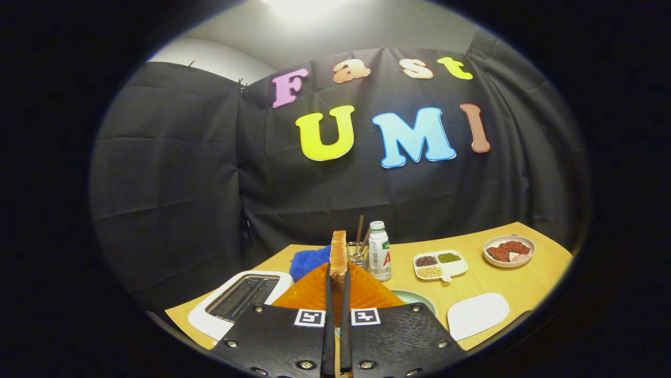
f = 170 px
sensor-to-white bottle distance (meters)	0.419
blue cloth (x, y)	[310, 262]
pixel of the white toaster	[238, 300]
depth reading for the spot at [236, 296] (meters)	0.187
